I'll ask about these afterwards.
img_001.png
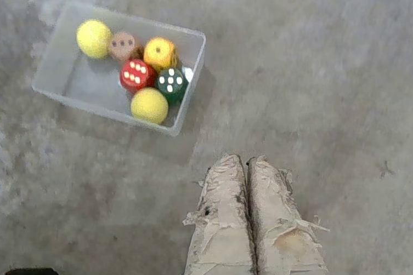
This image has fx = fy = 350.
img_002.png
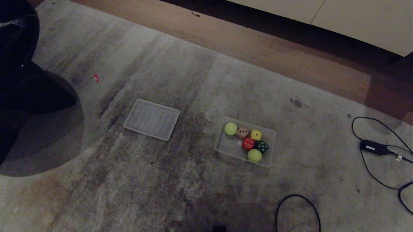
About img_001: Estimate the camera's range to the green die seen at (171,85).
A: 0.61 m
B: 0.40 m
A
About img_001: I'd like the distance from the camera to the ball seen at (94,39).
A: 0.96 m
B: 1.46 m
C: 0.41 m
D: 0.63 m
D
